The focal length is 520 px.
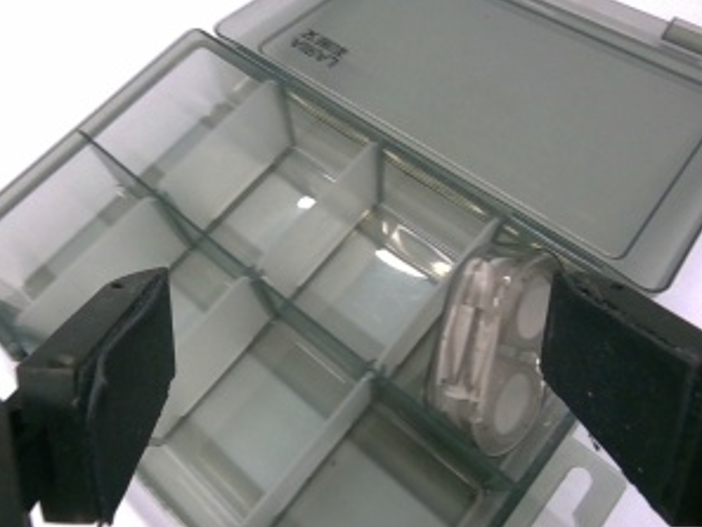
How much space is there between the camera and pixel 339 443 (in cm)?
17.8

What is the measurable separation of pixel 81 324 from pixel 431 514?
13.7cm

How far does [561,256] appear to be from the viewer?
16.1 centimetres

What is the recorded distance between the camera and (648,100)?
0.225 meters

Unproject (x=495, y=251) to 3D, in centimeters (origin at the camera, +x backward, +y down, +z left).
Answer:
(-15.9, -0.4, -4.3)

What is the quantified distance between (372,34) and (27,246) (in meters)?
0.183

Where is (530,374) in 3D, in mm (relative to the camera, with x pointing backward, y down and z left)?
(-158, 33, -53)

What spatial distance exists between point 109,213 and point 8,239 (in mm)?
43

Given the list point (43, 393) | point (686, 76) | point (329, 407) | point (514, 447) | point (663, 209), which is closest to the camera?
point (43, 393)

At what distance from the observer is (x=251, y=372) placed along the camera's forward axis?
18.9 cm

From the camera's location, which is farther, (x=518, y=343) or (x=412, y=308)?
(x=412, y=308)

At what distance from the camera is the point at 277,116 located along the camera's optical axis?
207 millimetres

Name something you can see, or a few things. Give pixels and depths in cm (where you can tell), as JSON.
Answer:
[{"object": "clear blister pack", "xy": [497, 350]}, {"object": "box", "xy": [204, 206], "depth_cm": 20.2}]

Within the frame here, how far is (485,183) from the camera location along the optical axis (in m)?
0.210

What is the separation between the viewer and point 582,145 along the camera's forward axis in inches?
8.58

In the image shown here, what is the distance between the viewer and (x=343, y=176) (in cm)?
17.2

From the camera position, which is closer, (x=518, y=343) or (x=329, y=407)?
(x=518, y=343)

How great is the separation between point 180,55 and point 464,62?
12.7 cm
